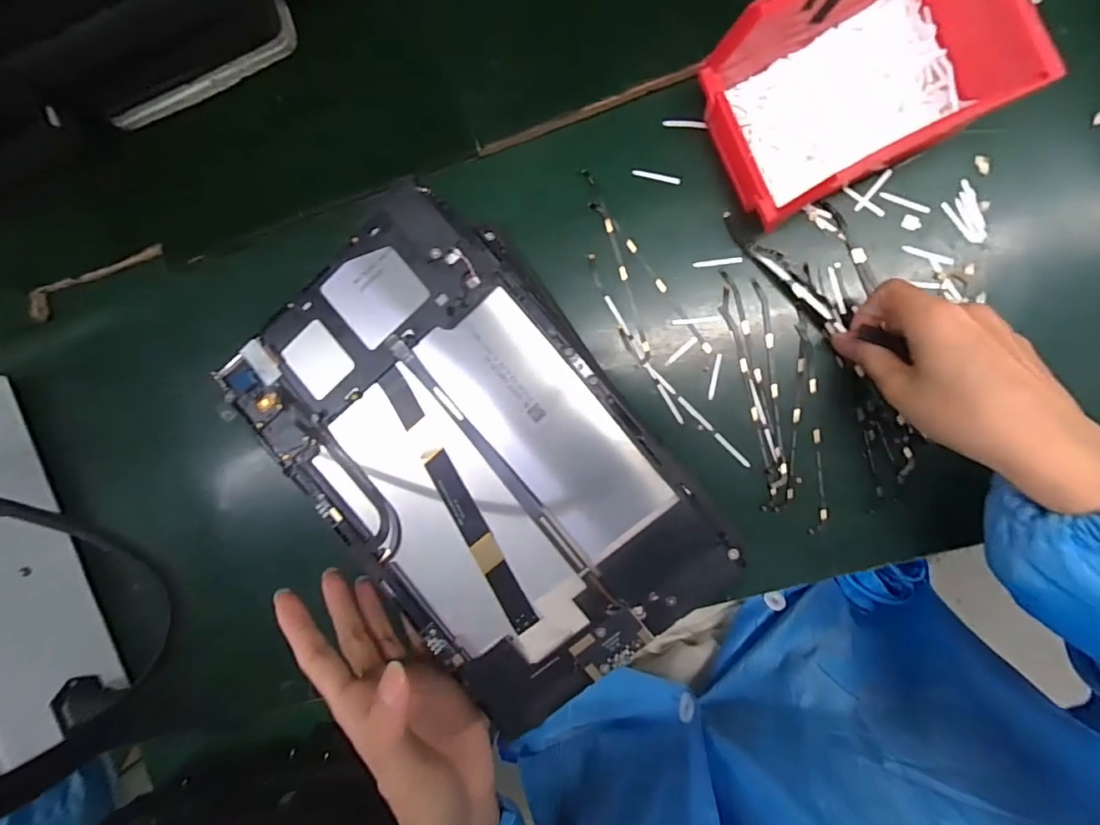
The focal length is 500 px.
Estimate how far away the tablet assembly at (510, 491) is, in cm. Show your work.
Edges: (325, 268), (636, 649)
True size ~ 23.9 cm
Size in the image = sqrt((636 - 325)**2 + (649 - 268)**2) = 492 px
Depth = focal length * true size / size in the image = 500 * 23.9 / 492 = 24.3 cm
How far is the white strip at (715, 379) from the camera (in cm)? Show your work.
Edges: (719, 352), (709, 400)
True size ~ 3.4 cm
Size in the image = sqrt((719 - 709)**2 + (400 - 352)**2) = 49 px
Depth = focal length * true size / size in the image = 500 * 3.4 / 49 = 34.7 cm
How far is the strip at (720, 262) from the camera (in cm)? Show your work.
Edges: (692, 266), (743, 259)
True size ~ 3.5 cm
Size in the image = sqrt((743 - 692)**2 + (266 - 259)**2) = 51 px
Depth = focal length * true size / size in the image = 500 * 3.5 / 51 = 34.3 cm
